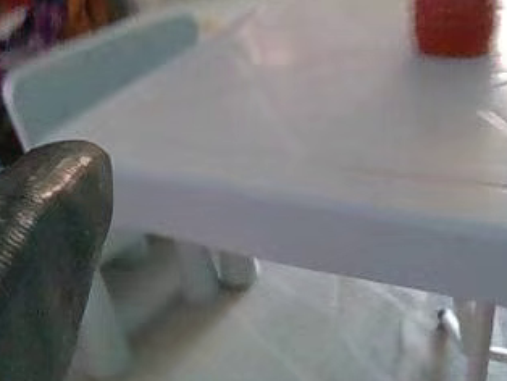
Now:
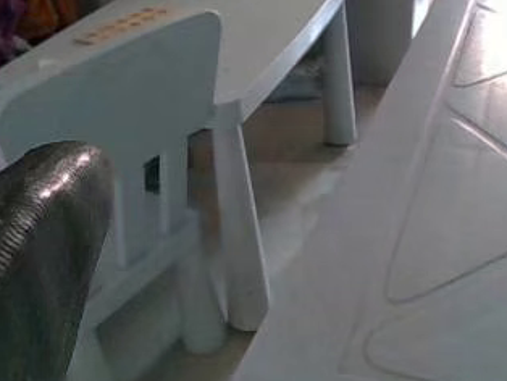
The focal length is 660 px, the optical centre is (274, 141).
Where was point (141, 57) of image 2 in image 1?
[128, 51]
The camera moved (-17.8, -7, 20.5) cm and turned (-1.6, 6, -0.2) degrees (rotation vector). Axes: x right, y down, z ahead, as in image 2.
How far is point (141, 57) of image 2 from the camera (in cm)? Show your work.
Same point in image 1: (128, 51)
Lens distortion: small
With the camera's turn undone = (128, 51) rotated by (1.6, -6, 0.2) degrees = (53, 29)
Parallax in x = 53 - 141 = -88 px
Pixels from centre = 53 - 274 = -221 px
Depth = (focal length * move right - pixels from centre * move ahead) / parallax = (660 * (-17.8) - (-221) * 20.5) / (-88) = (-11748 - (-4530.5)) / (-88) = -7217.5 / (-88) = 82.0 cm
